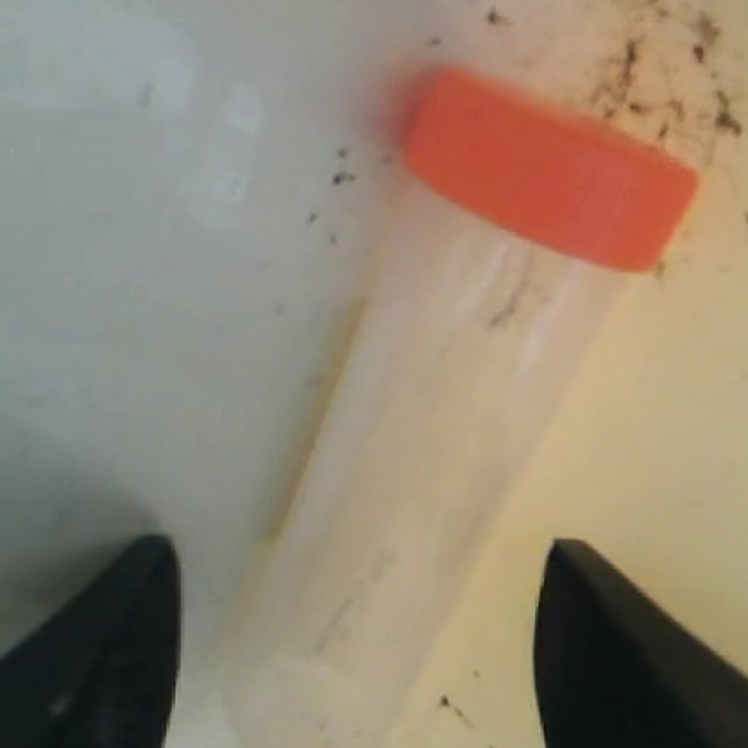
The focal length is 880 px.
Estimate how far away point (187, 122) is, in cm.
9.5
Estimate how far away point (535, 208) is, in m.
0.098
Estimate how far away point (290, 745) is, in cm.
15.3
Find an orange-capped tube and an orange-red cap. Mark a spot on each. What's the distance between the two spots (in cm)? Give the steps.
Orange-capped tube: at (487, 306), depth ≈ 12.8 cm
Orange-red cap: at (539, 169), depth ≈ 9.7 cm
Difference across the image ≈ 1.3 cm
Depth difference = 12.8 - 9.7 = 3.1 cm
Total distance = sqrt(difference across the image^2 + depth difference^2) = sqrt(1.3^2 + 3.1^2) = 3.4 cm
